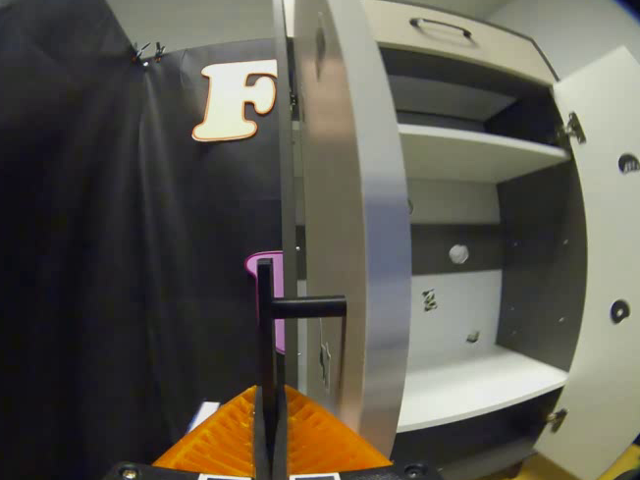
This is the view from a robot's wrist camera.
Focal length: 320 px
1. Along the camera's depth axis, how much farther is the spot at (271, 56) than the spot at (59, 66)? Use a full sentence.
With the spot at (59, 66) set to zero depth, the spot at (271, 56) sits at 19.1 inches.
2. Camera-to-spot at (15, 289) range? Use a full sentence.
The camera is separated from the spot at (15, 289) by 12.1 inches.
3. Depth reading at the spot at (429, 152)? Use a full sentence.
The range from the camera to the spot at (429, 152) is 18.1 inches.
4. nearer the camera? the spot at (235, 196) or the spot at (480, 160)
Use a full sentence.
In this photo, of the spot at (235, 196) and the spot at (480, 160), the one closer to the camera is the spot at (480, 160).
5. need distance the spot at (480, 160) to the spot at (196, 54)
Use a full sentence.
The spot at (480, 160) and the spot at (196, 54) are 36.1 inches apart.
